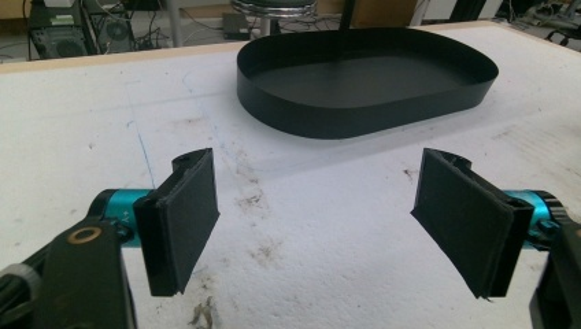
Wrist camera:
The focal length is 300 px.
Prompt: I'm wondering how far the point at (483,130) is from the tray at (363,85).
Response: 12 cm

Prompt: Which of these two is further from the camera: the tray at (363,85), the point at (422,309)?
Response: The tray at (363,85)

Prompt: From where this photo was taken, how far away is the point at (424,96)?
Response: 26 cm

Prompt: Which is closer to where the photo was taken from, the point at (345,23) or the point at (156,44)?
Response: The point at (345,23)

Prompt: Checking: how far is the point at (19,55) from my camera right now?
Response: 159 cm

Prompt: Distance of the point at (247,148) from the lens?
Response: 23 cm

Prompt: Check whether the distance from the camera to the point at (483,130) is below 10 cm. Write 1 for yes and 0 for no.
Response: 0

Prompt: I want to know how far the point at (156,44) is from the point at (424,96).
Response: 183 cm

